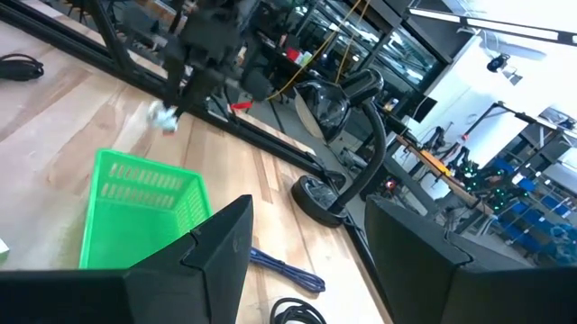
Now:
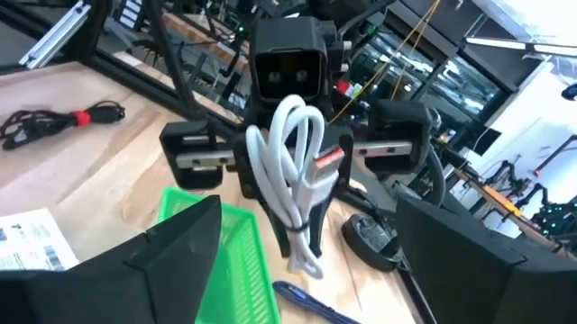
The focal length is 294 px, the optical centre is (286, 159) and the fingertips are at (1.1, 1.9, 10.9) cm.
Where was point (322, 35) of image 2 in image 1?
out of view
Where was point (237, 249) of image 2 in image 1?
[183, 210]
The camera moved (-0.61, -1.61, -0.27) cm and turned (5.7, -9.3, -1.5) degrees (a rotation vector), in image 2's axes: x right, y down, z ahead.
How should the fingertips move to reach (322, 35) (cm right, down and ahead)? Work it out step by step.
In image 1: out of view, so can't triangulate
Estimated depth ≈ 19.0 cm
Right of the camera = (x - centre x) * depth / focal length = (322 - 286) * 19.0 / 294 = 2.3 cm
Down from the camera = (y - centre y) * depth / focal length = (35 - 159) * 19.0 / 294 = -8.0 cm
Offset = (right, down, depth) - fingertips = (2.3, -8.0, 19.0) - (1.1, 1.9, 10.9) = (1.2, -9.9, 8.1) cm
Between the fingers? no
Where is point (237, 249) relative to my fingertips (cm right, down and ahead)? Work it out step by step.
In image 1: (183, 210)
Lens distortion: small
Corrected for the turn = (183, 210) rotated by (-5.7, 9.3, 1.5) degrees = (231, 236)
Parallax in y = 236 - 249 = -13 px
Pixels from centre = 236 - 159 = 77 px
Depth = (focal length * move down - pixels from centre * move ahead) / parallax = (294 * (-1.61) - 77 * (-0.27)) / (-13) = (-473.34 - (-20.79)) / (-13) = -452.55 / (-13) = 34.8 cm
Right of the camera = (x - centre x) * depth / focal length = (237 - 286) * 34.8 / 294 = -5.8 cm
Down from the camera = (y - centre y) * depth / focal length = (249 - 159) * 34.8 / 294 = 10.7 cm
Offset = (right, down, depth) - fingertips = (-5.8, 10.7, 34.8) - (1.1, 1.9, 10.9) = (-6.9, 8.8, 23.9) cm
Between the fingers? no
